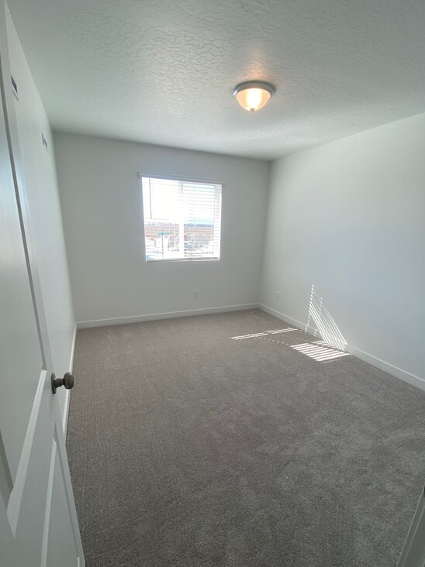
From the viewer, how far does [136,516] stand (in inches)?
50.3

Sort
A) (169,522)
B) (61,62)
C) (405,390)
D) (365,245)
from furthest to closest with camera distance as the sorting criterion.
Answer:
(365,245) > (405,390) > (61,62) > (169,522)

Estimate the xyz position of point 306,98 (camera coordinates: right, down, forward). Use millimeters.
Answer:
(740, -1436, 2196)

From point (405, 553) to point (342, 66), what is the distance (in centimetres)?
232

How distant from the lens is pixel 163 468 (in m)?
1.55

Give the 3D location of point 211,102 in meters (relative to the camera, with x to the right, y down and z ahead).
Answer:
(-0.01, -1.47, 2.31)

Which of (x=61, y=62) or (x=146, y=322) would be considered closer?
(x=61, y=62)

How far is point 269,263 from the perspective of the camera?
444 cm

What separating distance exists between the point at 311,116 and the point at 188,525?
3162mm

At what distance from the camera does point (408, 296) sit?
2.53 meters

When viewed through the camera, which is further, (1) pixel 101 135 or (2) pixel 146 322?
(2) pixel 146 322

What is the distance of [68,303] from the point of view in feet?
9.88

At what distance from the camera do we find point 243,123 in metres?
2.75

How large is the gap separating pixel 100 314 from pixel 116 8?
10.3 feet

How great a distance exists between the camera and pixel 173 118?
2662 mm

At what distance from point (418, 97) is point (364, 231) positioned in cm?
117

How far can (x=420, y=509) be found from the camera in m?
0.54

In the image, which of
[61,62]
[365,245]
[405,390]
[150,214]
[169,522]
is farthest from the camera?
[150,214]

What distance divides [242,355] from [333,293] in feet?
4.57

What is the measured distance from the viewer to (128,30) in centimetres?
150

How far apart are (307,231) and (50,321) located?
10.4 ft

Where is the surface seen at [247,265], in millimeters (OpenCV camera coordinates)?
(597, -287, 4531)

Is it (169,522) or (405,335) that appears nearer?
(169,522)
